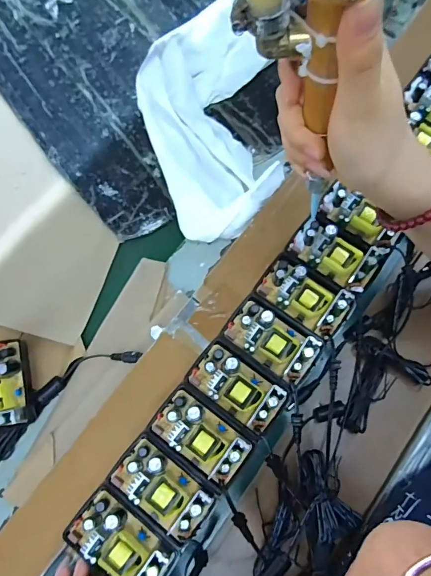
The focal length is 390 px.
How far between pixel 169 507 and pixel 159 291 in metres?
0.204

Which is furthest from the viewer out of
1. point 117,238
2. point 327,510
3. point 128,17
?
point 128,17

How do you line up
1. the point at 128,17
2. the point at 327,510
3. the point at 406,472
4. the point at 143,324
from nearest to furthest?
1. the point at 327,510
2. the point at 406,472
3. the point at 143,324
4. the point at 128,17

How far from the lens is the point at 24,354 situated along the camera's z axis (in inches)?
14.77

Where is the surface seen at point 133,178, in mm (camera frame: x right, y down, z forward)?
(-90, -120, 454)

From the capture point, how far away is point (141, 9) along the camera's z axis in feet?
1.723

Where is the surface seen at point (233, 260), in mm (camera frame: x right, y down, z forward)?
(18, -24, 363)

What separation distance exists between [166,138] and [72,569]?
15.50 inches

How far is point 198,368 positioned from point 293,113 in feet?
0.666

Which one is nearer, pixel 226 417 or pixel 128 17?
pixel 226 417

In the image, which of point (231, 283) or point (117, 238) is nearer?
point (231, 283)

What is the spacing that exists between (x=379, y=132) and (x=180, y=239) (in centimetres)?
25.9

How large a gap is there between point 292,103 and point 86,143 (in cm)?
31.0

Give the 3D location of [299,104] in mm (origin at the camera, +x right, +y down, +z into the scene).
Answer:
(51, -108, 237)

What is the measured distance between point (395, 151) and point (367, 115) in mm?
33

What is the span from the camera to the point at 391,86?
20.0 centimetres

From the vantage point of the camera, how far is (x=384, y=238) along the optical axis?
0.343m

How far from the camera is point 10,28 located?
1.727ft

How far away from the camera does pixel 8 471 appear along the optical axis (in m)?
0.365

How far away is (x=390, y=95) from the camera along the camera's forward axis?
0.202m

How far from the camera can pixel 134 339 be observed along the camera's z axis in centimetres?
39.2

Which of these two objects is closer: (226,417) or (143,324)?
(226,417)

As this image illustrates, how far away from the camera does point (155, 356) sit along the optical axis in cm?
34.1
